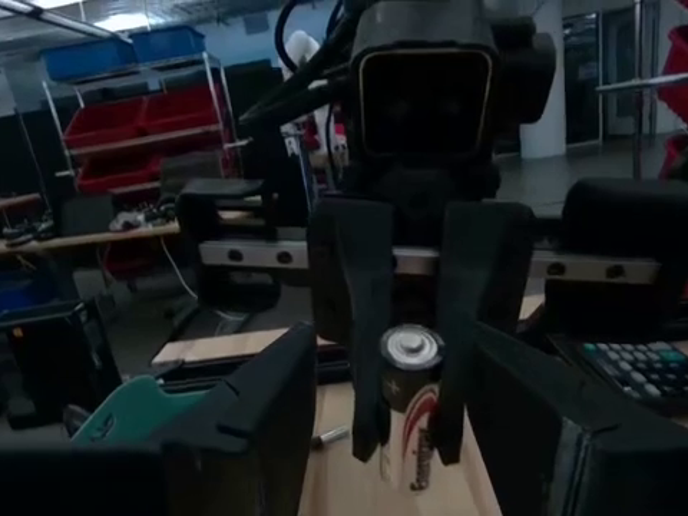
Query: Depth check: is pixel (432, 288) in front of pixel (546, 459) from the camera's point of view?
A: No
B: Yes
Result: A
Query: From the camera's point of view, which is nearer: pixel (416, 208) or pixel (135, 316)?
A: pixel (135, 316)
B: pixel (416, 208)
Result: B
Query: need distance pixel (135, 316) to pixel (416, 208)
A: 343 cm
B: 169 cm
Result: A
